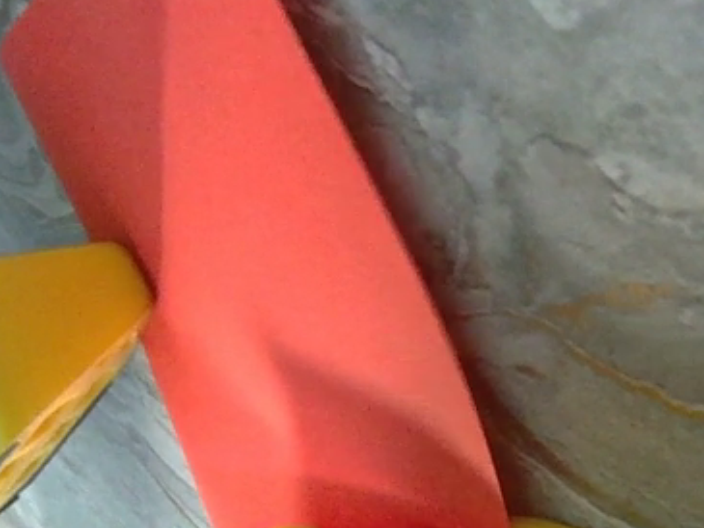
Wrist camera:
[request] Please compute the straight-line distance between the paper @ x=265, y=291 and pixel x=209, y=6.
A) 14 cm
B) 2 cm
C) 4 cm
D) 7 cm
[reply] C)
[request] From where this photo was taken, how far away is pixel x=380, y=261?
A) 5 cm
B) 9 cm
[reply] B)
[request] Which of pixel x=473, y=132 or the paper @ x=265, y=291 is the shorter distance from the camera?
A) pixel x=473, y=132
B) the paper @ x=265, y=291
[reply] A)
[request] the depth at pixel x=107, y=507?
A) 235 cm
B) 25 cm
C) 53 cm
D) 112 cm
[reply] B)
